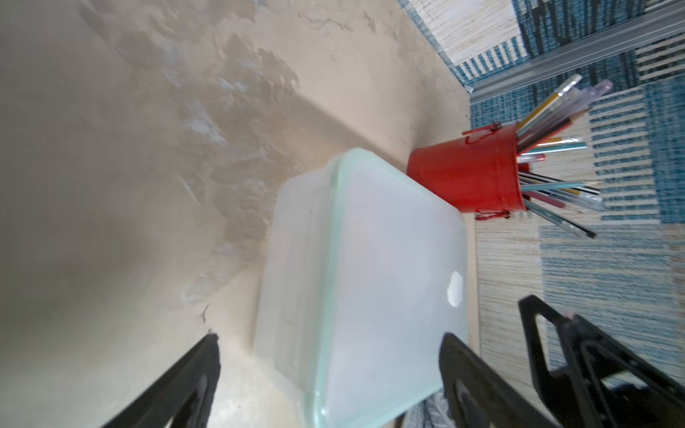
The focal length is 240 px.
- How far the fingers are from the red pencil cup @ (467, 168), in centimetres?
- 25.4 cm.
